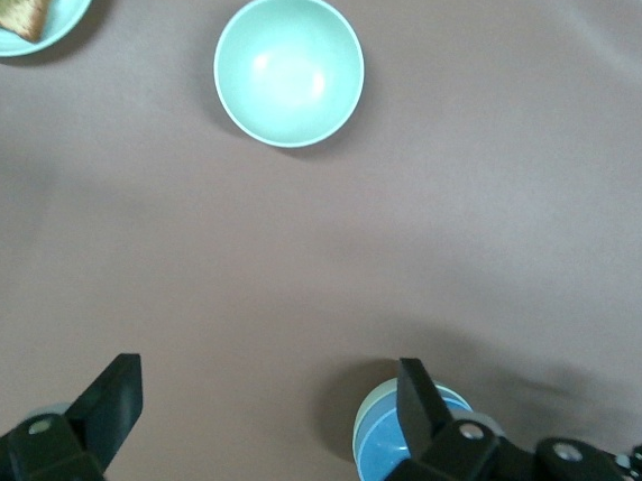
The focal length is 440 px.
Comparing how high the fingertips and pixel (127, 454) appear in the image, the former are higher.
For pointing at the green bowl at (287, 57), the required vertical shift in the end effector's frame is up.
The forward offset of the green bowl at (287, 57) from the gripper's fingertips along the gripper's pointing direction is 0.29 metres.
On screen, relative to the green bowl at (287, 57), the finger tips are lower.
